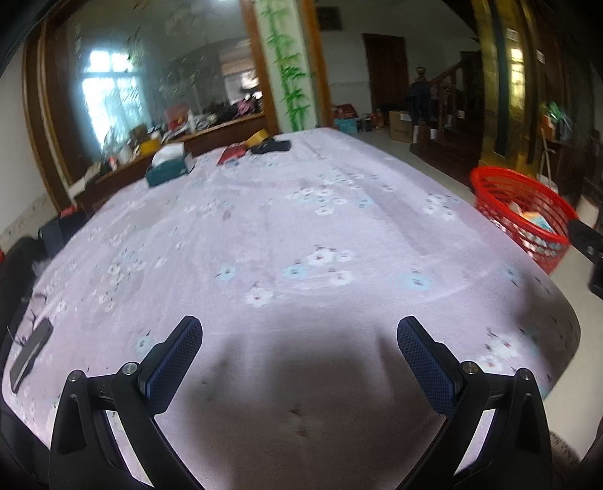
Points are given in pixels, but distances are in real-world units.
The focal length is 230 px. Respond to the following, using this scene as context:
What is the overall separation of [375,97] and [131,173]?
14.751ft

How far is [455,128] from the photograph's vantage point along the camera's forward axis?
2186 millimetres

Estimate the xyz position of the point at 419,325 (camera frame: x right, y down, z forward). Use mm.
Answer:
(56, 35, 95)

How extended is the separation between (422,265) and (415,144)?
3282mm

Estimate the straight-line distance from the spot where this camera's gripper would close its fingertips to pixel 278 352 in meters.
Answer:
0.039

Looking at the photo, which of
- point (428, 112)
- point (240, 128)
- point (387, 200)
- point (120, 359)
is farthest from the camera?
point (428, 112)

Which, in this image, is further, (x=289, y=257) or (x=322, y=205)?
(x=322, y=205)

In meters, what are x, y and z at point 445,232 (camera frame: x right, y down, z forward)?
(0.148, -0.018, 0.203)

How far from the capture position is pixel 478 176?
25.0cm

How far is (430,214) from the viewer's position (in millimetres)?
232

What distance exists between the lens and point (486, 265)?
0.513 feet

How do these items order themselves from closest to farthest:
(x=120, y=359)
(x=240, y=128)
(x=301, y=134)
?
1. (x=120, y=359)
2. (x=301, y=134)
3. (x=240, y=128)

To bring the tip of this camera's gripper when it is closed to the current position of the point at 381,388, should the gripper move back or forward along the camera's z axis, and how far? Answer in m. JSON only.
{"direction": "back", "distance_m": 0.021}

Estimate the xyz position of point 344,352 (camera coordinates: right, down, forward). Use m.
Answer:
(0.028, 0.064, 0.135)

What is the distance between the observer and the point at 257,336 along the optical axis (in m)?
0.157

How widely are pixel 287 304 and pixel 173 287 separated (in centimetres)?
13.0

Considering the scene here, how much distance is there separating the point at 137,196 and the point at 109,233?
0.214 meters

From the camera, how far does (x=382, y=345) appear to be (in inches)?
5.23

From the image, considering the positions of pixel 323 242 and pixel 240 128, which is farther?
pixel 240 128

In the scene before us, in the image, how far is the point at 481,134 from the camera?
5.771 ft

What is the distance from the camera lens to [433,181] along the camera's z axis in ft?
0.957

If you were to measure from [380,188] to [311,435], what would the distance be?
0.976ft

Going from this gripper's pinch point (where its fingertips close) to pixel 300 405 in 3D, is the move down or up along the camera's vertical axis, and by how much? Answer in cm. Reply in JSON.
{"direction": "down", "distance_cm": 5.4}

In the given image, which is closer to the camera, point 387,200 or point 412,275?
point 412,275

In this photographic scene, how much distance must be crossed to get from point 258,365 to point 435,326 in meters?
0.121

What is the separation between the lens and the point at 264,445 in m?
0.092

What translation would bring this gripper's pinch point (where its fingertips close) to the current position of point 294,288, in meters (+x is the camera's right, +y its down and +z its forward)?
(-0.004, -0.004, 0.058)
